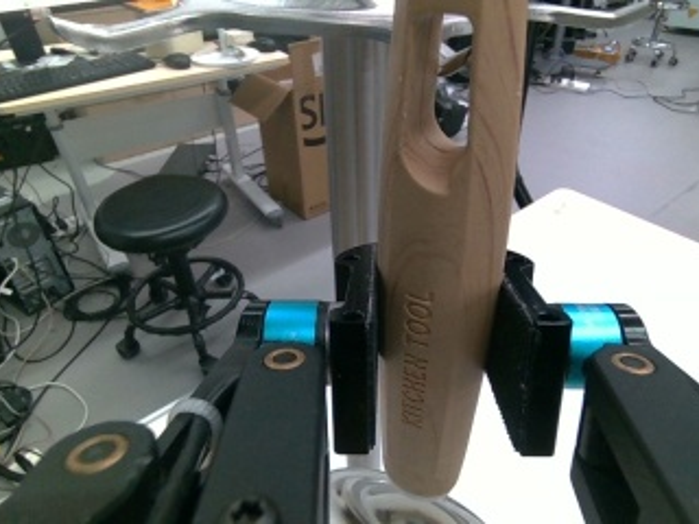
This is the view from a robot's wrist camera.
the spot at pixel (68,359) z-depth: 1.41 metres.
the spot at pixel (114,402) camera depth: 1.29 metres.
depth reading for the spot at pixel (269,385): 0.07 metres.
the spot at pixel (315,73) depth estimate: 1.63 metres.
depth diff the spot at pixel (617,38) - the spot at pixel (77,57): 2.18 metres.
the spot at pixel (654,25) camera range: 3.93 metres.
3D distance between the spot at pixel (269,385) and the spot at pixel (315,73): 1.70 metres.
